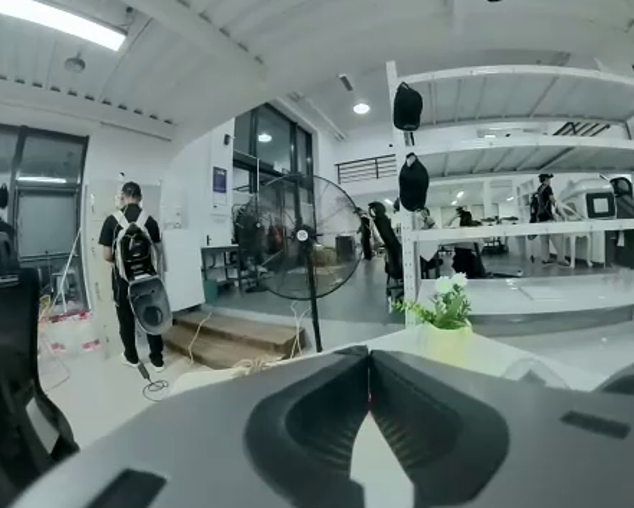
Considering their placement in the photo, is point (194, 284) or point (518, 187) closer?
point (194, 284)

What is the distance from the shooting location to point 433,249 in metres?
1.755

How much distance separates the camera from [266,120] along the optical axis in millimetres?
5286

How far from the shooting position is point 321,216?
4.381 feet

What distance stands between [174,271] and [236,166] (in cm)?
273.9

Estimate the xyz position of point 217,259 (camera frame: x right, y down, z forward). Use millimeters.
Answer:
(-1666, 99, 3625)

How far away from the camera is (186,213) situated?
10.390 feet

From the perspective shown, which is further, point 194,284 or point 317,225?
point 194,284

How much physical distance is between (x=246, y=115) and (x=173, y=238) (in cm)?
364.9

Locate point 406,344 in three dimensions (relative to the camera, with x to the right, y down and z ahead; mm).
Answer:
(200, 215, 453)

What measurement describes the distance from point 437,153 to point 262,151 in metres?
5.125

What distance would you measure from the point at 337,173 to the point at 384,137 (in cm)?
204.4

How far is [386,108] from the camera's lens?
557.6 cm

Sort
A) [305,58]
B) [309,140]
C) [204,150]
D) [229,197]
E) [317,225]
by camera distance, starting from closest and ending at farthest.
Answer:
[317,225], [305,58], [204,150], [229,197], [309,140]

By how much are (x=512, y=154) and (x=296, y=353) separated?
2.138m

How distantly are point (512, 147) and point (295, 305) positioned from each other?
2453 millimetres

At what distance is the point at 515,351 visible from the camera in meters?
0.312

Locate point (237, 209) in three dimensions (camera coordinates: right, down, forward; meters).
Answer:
(-1.563, -0.857, 4.236)

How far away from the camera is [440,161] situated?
1003mm

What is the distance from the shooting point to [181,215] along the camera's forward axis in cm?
310.3

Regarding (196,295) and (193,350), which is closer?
(193,350)

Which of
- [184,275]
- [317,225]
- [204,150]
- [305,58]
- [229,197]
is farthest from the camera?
[229,197]

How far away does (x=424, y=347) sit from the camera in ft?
1.290
